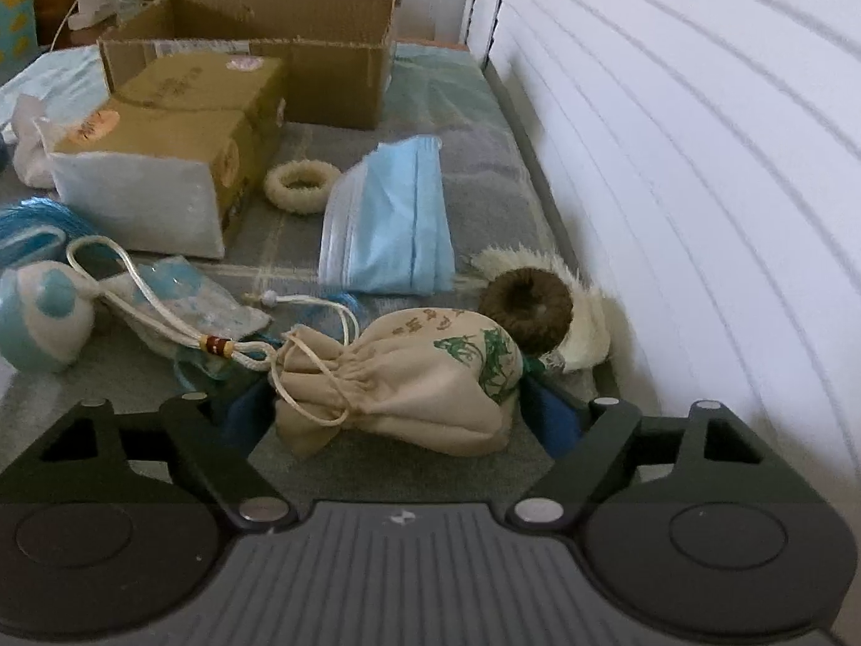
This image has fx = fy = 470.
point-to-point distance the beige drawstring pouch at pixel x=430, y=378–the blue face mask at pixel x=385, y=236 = 101mm
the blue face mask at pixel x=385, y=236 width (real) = 55mm
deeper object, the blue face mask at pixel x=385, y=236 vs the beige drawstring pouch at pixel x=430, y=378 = the blue face mask
